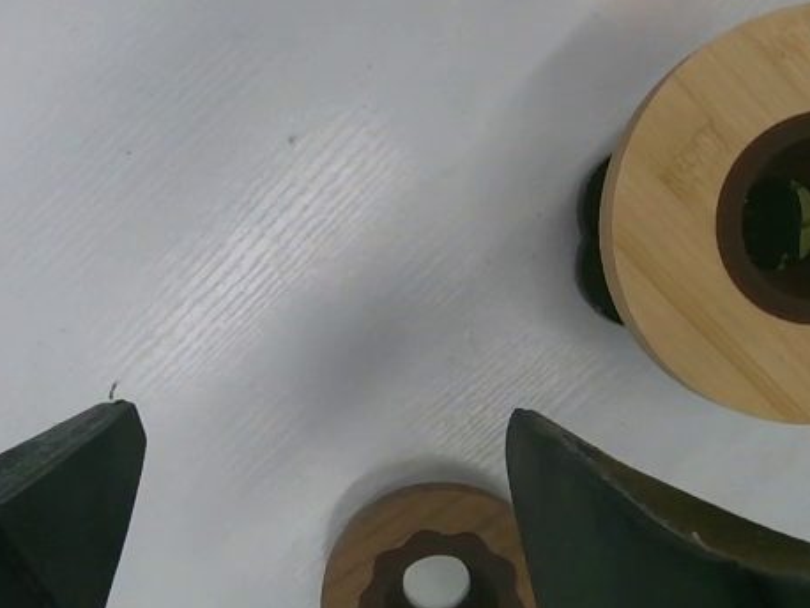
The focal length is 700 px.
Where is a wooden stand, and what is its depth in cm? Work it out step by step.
Location: (688, 246)
Edge pixels: (748, 22), (748, 414)
Span in pixels = 414 - 22 = 392 px
True span: about 11.2 cm
Depth = focal length * true span / span in pixels = 700 * 11.2 / 392 = 20.0 cm
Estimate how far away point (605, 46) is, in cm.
28.3
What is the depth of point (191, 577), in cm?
31.1
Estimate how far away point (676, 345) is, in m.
0.201
